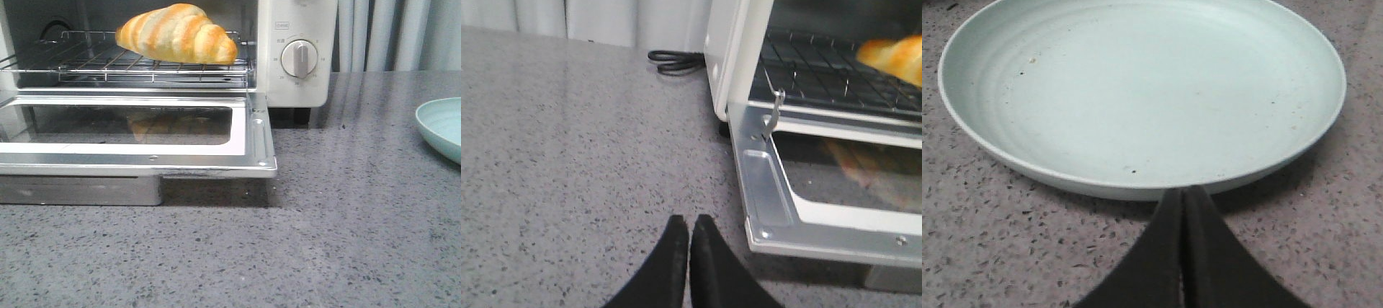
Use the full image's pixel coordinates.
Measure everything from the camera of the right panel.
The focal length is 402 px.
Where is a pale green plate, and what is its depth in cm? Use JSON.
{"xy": [1136, 74], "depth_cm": 23.7}
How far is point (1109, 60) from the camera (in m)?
0.247
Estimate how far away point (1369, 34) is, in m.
0.309
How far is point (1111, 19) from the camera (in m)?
0.285
